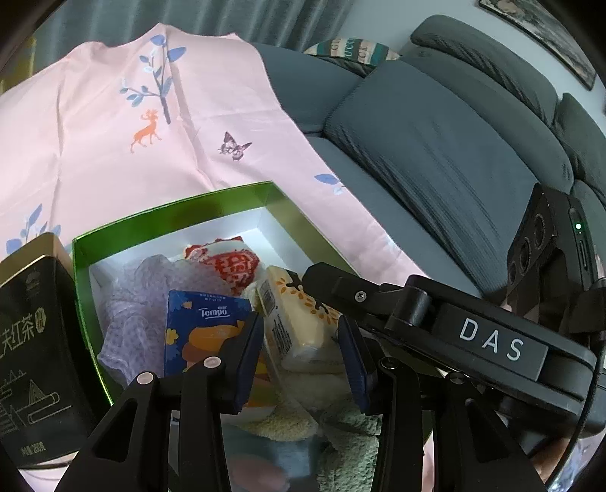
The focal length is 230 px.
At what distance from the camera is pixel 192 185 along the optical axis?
0.939ft

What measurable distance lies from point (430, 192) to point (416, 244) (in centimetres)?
13.0

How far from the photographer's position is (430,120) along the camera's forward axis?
43.0cm

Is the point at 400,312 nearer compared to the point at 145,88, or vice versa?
the point at 400,312

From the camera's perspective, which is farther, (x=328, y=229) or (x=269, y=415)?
(x=328, y=229)

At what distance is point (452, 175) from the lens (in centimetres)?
41.8

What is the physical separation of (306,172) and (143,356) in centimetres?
36.6

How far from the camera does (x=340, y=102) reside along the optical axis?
57.2 centimetres

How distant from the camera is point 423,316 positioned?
2.46 inches

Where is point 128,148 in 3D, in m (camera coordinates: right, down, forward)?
(-0.277, -0.178, 0.268)

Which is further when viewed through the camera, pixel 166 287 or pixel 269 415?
pixel 166 287

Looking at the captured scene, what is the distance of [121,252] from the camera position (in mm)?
159

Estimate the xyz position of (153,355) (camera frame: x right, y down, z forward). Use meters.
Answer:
(-0.074, 0.048, 0.093)

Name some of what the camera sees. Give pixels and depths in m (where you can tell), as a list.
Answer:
- lilac cloth (152,280)
- black tea tin (34,341)
- blue tissue pack (197,326): 0.105 m
- green box (172,211): 0.175 m
- grey sofa (436,151): 0.430 m
- pink cloth (95,124)

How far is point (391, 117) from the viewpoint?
1.541ft

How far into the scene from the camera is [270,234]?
0.261m

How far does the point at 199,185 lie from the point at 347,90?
57.7 cm

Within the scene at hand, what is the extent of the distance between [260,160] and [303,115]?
30.7cm
